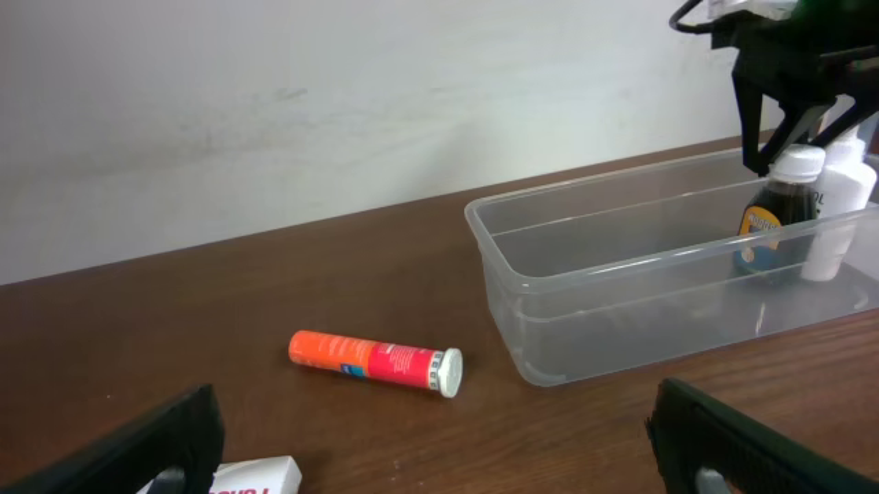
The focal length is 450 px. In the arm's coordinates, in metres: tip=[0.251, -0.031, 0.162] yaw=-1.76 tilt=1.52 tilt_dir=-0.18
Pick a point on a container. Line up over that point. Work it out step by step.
Container: at (621, 294)
Spot straight below the gripper: below the image
Gap right in the image: about 0.099 m
Gap up in the image: about 0.157 m
Image right, in the arm's axes = (cos(yaw), sin(yaw)) = (cos(-1.76), sin(-1.76)) = (-0.188, -0.982)
Image up, in the arm's axes = (-sin(yaw), cos(yaw)) = (0.982, -0.188)
Move = gap right * image right + gap up * image up = 0.099 * (-0.188, -0.982) + 0.157 * (0.982, -0.188) = (0.136, -0.127) m
New position = tip + move = (0.251, -0.031) + (0.136, -0.127) = (0.387, -0.158) m
Distance to move = sqrt(0.136^2 + (-0.127)^2) = 0.186 m
Lined up before the move (within 0.02 m)? 0.186 >= 0.02, so no
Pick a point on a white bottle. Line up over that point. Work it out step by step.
White bottle: at (846, 180)
Spot straight below the gripper: below the image
Gap right in the image: about 0.288 m
Gap up in the image: about 0.239 m
Image right, in the arm's axes = (cos(yaw), sin(yaw)) = (cos(-1.76), sin(-1.76)) = (-0.188, -0.982)
Image up, in the arm's axes = (-sin(yaw), cos(yaw)) = (0.982, -0.188)
Move = gap right * image right + gap up * image up = 0.288 * (-0.188, -0.982) + 0.239 * (0.982, -0.188) = (0.181, -0.328) m
New position = tip + move = (0.251, -0.031) + (0.181, -0.328) = (0.432, -0.359) m
Distance to move = sqrt(0.181^2 + (-0.328)^2) = 0.375 m
Lined up before the move (within 0.02 m)? 0.375 >= 0.02, so no
